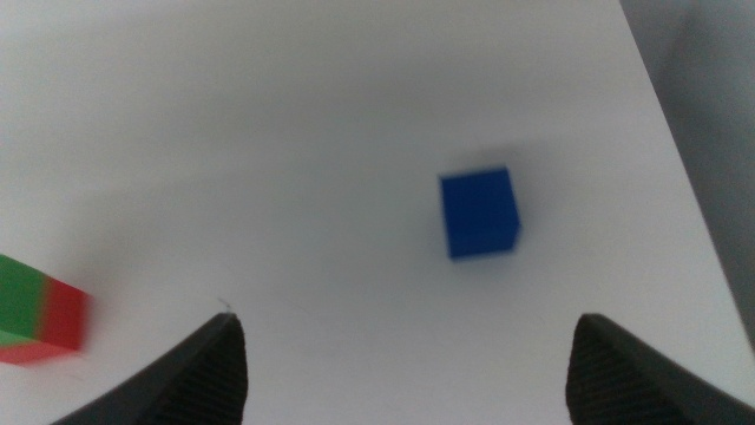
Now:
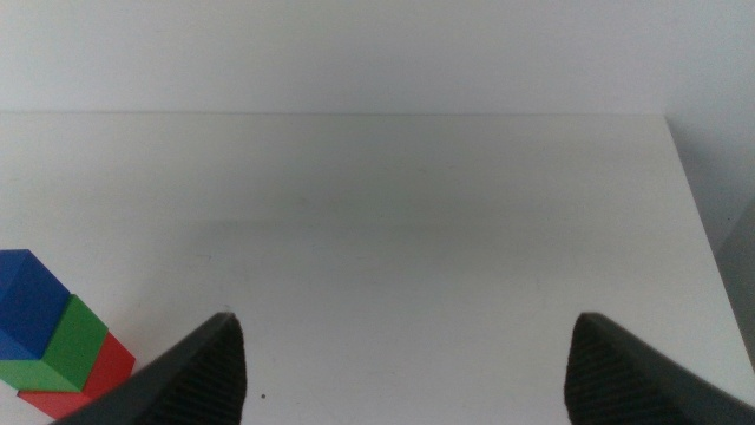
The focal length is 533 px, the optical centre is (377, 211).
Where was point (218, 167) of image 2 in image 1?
[111, 61]
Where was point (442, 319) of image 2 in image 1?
[385, 179]
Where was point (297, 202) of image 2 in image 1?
[209, 84]
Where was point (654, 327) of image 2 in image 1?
[595, 142]
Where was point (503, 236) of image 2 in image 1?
[434, 78]
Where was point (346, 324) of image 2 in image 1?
[288, 204]
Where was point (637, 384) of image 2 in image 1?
on the gripper
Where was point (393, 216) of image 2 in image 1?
[316, 80]
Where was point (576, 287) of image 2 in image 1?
[515, 117]
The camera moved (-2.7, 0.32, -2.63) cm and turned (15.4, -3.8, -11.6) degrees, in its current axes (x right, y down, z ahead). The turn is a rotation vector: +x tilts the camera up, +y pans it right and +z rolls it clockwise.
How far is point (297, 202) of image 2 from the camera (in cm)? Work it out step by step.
Match in image 1: (209, 84)
Lens distortion: small
Corrected for the turn = (209, 84) rotated by (-15.4, 3.8, 11.6) degrees = (265, 204)
Shift in x = 265 - 297 = -32 px
Pixels from centre = 265 - 377 = -112 px
Depth = (focal length × move right - pixels from centre × move ahead) / shift = (533 × (-2.7) - (-112) × (-2.63)) / (-32) = (-1439.1 - 294.56) / (-32) = -1733.66 / (-32) = 54.2 cm
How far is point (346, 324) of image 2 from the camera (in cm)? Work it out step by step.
Match in image 1: (288, 204)
Lens distortion: small
Corrected for the turn = (288, 204) rotated by (-15.4, 3.8, 11.6) degrees = (310, 334)
Shift in x = 310 - 346 = -36 px
Pixels from centre = 310 - 377 = -67 px
Depth = (focal length × move right - pixels from centre × move ahead) / shift = (533 × (-2.7) - (-67) × (-2.63)) / (-36) = (-1439.1 - 176.21) / (-36) = -1615.31 / (-36) = 44.9 cm
